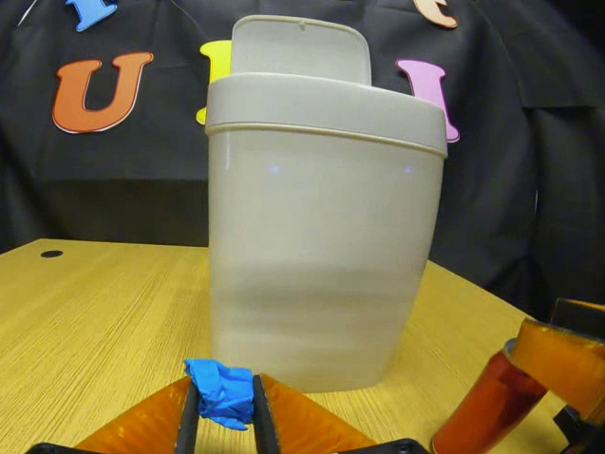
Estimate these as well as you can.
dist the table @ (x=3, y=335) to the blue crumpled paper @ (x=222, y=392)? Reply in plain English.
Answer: Straight-line distance, the table @ (x=3, y=335) to the blue crumpled paper @ (x=222, y=392): 12.4 in.
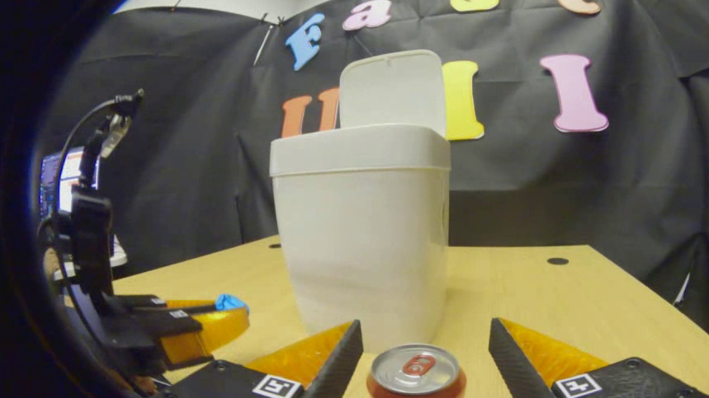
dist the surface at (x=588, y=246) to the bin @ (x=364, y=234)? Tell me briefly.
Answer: Straight-line distance, the surface at (x=588, y=246) to the bin @ (x=364, y=234): 26.1 in.
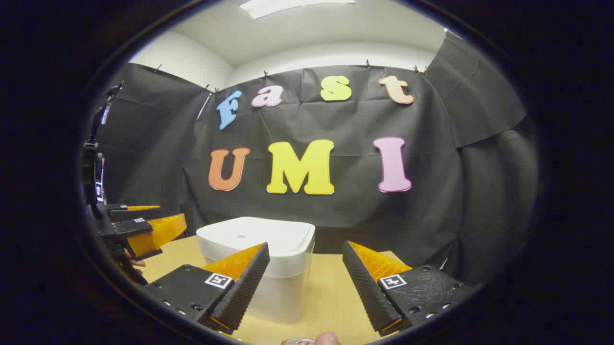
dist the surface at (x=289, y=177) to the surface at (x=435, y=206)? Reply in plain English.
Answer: Straight-line distance, the surface at (x=289, y=177) to the surface at (x=435, y=206): 30.9 in.
